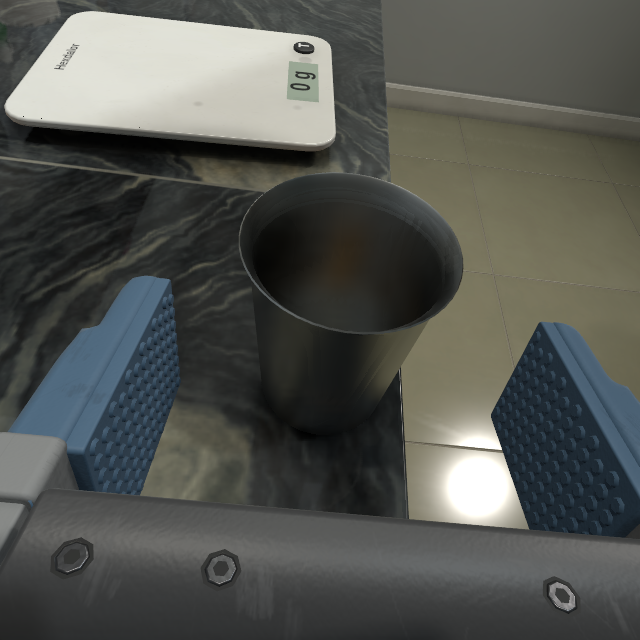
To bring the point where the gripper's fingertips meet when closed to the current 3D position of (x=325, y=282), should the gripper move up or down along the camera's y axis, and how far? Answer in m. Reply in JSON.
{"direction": "up", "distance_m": 0.027}

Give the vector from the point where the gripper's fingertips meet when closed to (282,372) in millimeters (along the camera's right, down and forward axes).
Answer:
(-22, 10, 42)

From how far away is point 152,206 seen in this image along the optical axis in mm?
288

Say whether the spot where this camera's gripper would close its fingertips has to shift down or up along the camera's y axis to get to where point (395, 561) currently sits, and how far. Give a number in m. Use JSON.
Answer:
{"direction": "down", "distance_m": 0.022}

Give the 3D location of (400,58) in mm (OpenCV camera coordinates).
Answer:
(332, -1079, 1929)

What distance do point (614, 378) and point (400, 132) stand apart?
1254 mm

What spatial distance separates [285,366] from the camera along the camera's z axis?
0.548ft

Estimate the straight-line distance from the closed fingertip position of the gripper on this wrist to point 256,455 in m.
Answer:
0.09

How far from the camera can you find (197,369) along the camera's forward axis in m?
0.22

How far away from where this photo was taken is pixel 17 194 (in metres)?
0.28

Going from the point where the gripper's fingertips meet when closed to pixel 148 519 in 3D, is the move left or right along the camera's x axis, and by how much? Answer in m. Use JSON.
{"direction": "left", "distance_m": 0.030}

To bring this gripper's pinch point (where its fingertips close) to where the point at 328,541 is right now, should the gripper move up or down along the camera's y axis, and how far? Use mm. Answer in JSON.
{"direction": "down", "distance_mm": 20}

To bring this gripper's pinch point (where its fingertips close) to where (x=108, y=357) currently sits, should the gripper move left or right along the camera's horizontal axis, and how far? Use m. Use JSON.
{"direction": "left", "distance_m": 0.049}

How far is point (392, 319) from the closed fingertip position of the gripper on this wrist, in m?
0.08

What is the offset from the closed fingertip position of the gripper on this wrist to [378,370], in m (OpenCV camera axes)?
(0.012, 0.008, 0.031)

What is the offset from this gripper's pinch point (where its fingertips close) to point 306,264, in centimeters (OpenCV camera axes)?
(-1.4, -3.4, 7.2)

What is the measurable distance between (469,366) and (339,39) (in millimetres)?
1005

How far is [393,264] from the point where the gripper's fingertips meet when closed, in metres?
0.07

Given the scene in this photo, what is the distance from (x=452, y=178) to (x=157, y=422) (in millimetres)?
1873

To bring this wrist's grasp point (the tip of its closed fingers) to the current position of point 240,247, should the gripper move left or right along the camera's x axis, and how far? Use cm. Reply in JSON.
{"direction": "left", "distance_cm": 3.3}
